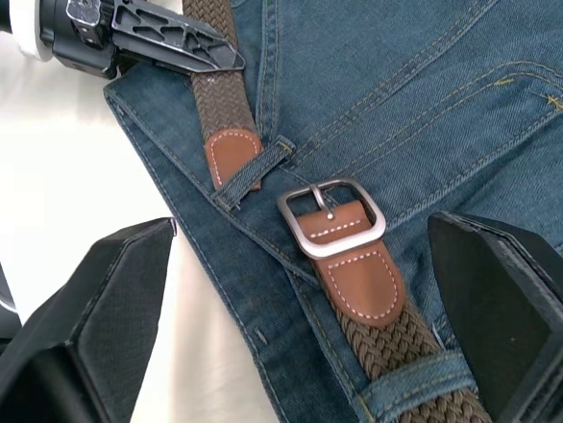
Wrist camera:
**Quick one: depth of the silver buckle at (330, 219)?**
16.7cm.

**Find the real distance, not the image one, between the silver buckle at (330, 219) and the braided belt at (217, 92).**
10.5cm.

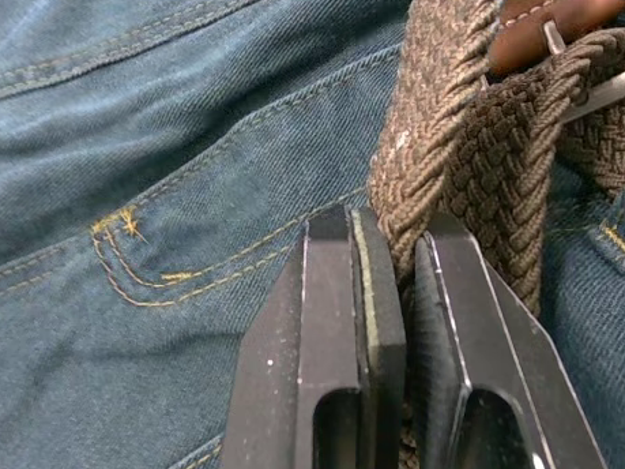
**Quick one: depth of the spot at (618, 412)?**
9.8cm.

**Find the real distance, not the image one, between the spot at (154, 232) and the dark-brown braided belt at (458, 101).**
10.6cm.

